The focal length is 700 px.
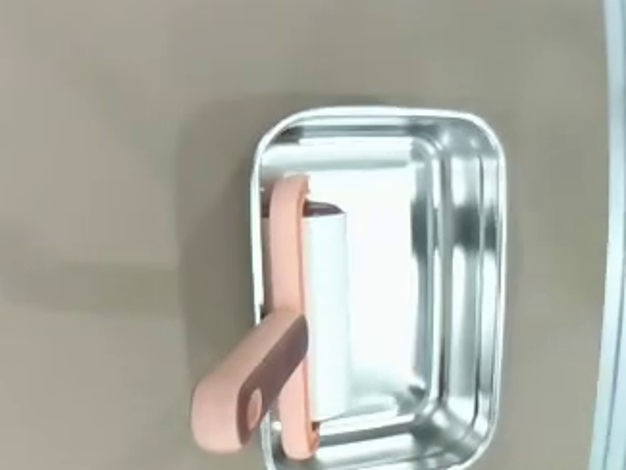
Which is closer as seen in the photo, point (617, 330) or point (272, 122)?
point (272, 122)

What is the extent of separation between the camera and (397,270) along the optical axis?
388mm

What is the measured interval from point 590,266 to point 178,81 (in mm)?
277

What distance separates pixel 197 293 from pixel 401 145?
135mm

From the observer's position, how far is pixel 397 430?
0.383 m

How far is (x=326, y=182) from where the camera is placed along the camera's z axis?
372mm

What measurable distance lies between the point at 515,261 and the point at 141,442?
24.1cm

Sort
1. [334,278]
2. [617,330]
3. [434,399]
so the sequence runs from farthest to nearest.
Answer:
[617,330] > [434,399] > [334,278]

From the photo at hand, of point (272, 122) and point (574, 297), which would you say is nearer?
point (272, 122)

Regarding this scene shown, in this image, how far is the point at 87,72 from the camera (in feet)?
1.079

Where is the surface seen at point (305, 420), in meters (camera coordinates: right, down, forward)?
(-0.004, 0.087, 0.320)

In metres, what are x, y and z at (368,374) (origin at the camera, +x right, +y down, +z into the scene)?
(0.032, 0.079, 0.389)

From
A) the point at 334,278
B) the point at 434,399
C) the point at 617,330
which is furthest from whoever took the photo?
the point at 617,330

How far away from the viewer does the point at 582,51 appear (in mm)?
410

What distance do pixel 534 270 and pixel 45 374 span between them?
0.289m

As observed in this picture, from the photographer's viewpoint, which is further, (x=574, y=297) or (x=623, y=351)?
(x=623, y=351)

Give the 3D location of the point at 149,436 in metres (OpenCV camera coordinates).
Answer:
(-0.088, 0.106, 0.355)

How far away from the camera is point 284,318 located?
29.0cm

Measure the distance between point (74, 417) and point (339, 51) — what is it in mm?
238

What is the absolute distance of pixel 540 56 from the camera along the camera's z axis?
0.402 metres

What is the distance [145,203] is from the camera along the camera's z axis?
13.53 inches

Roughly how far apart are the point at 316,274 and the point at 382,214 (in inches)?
2.89

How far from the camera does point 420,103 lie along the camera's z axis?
0.382 meters
